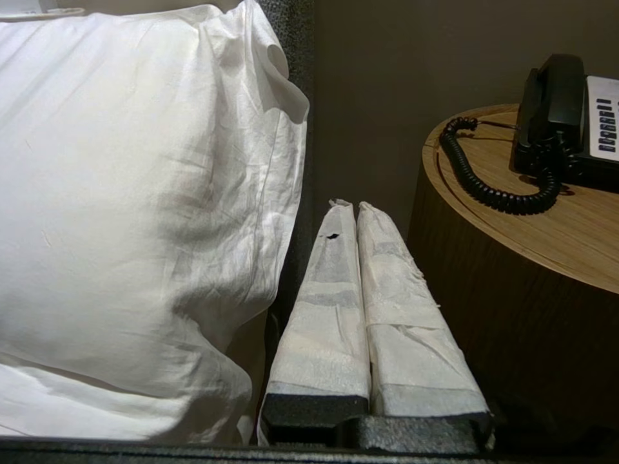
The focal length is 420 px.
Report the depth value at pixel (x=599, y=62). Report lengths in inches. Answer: approximately 25.0 in
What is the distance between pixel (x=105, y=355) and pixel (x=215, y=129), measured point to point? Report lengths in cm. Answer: approximately 19.9 cm
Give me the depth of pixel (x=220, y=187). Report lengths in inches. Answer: approximately 14.2 in
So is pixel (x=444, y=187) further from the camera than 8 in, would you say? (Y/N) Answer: Y
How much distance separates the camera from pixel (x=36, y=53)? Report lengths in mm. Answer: approximately 378 mm
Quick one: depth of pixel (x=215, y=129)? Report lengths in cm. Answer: approximately 35.9 cm
